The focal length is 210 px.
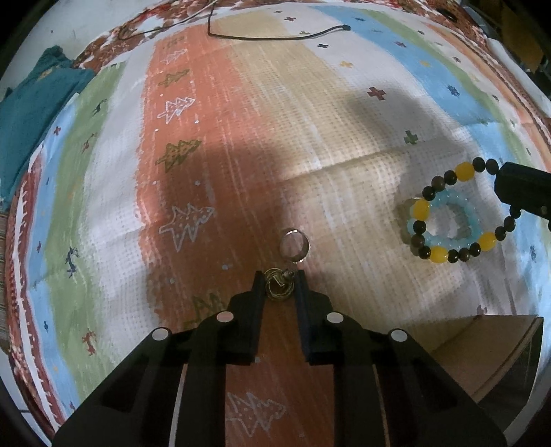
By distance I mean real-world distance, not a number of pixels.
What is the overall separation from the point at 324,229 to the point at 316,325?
0.222ft

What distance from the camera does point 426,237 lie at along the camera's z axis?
0.401ft

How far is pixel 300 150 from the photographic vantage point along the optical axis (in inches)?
5.75

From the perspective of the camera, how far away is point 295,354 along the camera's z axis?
108 mm

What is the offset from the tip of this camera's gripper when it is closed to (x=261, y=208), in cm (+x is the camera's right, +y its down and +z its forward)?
(-1.1, -4.6, 0.4)

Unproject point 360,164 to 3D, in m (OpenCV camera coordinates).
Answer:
(0.058, -0.045, 0.140)

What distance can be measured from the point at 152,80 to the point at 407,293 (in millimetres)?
350

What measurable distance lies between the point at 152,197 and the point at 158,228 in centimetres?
2.7

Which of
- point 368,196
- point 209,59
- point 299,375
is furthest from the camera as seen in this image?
point 209,59

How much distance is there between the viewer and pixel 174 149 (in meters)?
0.152

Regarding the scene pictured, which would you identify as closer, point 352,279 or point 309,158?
point 352,279

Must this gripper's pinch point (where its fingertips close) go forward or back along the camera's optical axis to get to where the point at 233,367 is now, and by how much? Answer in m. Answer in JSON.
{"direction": "back", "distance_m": 0.026}

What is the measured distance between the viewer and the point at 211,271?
124 mm

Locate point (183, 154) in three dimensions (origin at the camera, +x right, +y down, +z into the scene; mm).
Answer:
(-76, -58, 150)

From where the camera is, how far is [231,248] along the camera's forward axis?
128mm

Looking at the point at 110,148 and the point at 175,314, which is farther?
the point at 110,148

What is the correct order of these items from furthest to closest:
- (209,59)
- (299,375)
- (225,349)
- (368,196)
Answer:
(209,59) > (368,196) > (299,375) > (225,349)

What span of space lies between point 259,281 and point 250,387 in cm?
7.0

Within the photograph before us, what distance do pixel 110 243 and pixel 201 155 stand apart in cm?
10.5

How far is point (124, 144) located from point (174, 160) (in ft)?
0.261

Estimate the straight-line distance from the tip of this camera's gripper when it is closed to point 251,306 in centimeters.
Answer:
4.7

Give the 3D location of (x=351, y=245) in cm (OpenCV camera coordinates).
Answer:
(4.5, 1.2, 12.7)

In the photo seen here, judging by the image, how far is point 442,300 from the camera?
0.112 meters

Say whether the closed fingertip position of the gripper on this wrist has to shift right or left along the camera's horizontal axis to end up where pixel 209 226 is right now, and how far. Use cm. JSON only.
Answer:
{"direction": "left", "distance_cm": 4.5}

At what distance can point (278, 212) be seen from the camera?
13.3 cm

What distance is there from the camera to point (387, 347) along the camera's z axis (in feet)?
0.195
